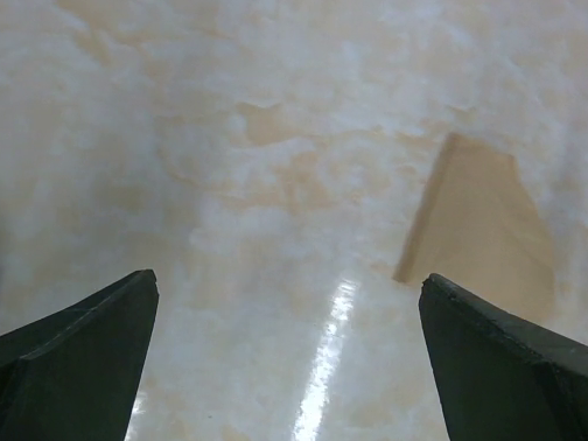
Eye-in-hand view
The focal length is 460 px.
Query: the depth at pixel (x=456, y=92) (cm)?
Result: 33 centimeters
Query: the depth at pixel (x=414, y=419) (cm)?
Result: 31 centimeters
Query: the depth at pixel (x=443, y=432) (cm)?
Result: 32 centimeters
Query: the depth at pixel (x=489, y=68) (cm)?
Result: 34 centimeters
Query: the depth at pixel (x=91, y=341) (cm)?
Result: 10 centimeters
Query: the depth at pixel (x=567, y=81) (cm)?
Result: 36 centimeters
